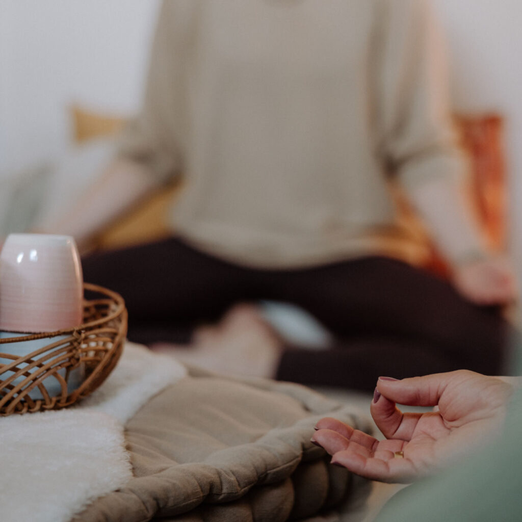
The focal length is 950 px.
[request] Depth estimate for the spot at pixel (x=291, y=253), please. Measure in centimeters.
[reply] 175
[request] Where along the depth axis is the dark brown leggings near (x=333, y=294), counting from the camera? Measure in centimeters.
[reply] 167
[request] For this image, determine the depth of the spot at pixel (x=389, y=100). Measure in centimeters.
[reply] 185
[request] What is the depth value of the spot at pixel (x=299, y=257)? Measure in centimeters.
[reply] 175
